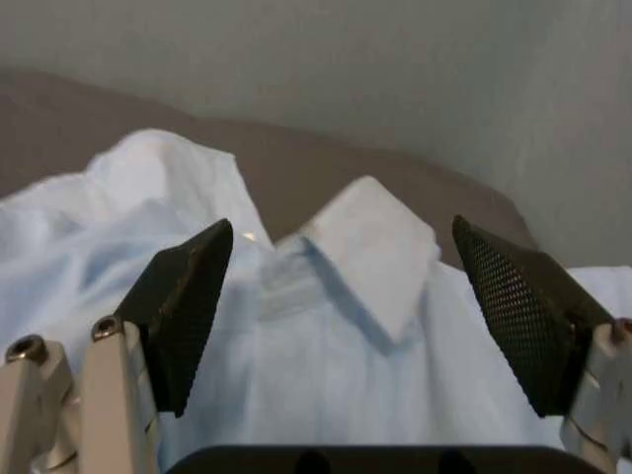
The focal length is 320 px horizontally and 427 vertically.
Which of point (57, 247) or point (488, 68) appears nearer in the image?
point (57, 247)

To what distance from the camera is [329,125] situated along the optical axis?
1.501 feet

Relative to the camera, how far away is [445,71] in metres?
0.425

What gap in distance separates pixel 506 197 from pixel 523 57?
150mm

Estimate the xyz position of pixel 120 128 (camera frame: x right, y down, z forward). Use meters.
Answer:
(-0.208, -0.090, 0.344)

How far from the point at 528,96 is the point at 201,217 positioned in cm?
44.6

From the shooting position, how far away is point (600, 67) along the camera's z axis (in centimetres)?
37.7

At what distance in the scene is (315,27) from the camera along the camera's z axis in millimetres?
389

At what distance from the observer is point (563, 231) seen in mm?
405

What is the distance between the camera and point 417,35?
0.400 meters

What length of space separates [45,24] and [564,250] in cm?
65.2

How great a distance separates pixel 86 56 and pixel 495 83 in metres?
0.524

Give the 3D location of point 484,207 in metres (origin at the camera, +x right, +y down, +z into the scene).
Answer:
(0.242, -0.033, 0.450)

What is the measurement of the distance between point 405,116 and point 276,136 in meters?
0.186

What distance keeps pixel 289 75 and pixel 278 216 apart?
172mm

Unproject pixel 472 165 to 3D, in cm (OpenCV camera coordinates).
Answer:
(24.9, -8.7, 49.7)

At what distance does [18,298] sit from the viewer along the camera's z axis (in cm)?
16.4

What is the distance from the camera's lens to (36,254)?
0.606 feet

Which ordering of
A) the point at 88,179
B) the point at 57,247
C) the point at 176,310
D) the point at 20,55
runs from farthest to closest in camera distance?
the point at 20,55, the point at 88,179, the point at 57,247, the point at 176,310

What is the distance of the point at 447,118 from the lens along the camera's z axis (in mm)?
460

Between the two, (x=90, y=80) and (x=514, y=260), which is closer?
(x=514, y=260)

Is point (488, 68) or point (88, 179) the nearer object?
point (88, 179)

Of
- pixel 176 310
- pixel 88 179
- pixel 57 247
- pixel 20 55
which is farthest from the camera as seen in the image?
pixel 20 55
